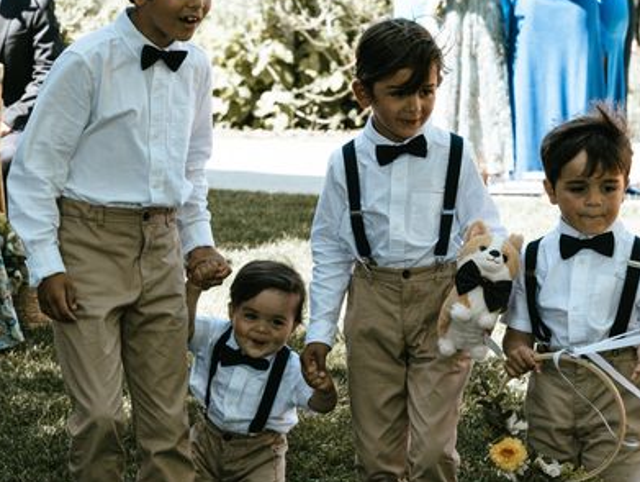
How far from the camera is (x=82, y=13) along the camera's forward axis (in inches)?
735

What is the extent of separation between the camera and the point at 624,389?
3231mm

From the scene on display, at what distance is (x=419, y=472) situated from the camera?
3418 millimetres

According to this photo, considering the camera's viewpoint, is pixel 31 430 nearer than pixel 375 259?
No

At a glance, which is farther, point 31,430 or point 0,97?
point 0,97

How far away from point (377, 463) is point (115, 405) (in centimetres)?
65

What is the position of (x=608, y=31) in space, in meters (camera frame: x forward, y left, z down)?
(9.75, -1.93, -1.40)

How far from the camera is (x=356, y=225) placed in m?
3.43

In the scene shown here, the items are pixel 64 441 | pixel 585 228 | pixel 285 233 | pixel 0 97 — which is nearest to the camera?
pixel 585 228

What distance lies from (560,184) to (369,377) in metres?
0.65

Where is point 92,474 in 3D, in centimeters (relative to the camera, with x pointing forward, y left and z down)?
(342, 54, 55)

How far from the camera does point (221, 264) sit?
3565 mm

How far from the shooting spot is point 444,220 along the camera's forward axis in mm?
3434

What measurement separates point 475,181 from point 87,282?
95 centimetres

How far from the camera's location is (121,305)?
3404 mm

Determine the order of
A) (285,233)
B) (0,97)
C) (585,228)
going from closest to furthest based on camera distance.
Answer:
(585,228)
(0,97)
(285,233)

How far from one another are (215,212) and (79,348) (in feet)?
19.8

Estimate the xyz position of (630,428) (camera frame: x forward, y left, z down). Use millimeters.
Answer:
(3246, -695, 419)

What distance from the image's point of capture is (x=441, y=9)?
31.7ft

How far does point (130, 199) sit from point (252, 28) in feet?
40.3

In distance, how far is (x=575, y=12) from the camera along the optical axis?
9532mm

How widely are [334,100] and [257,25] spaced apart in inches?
47.3
